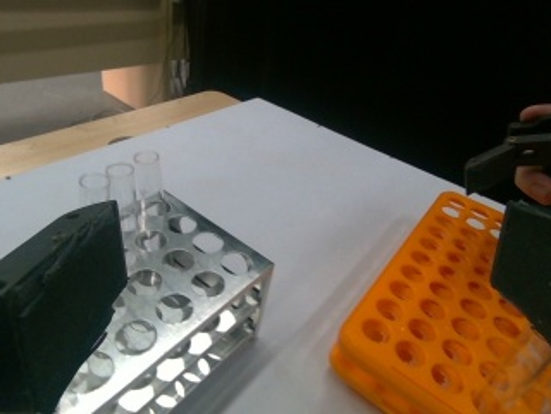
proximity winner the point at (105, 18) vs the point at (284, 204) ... The point at (284, 204).
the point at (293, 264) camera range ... 33.4 cm.
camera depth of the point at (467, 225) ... 34.6 cm.
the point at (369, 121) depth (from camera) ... 120.0 cm.
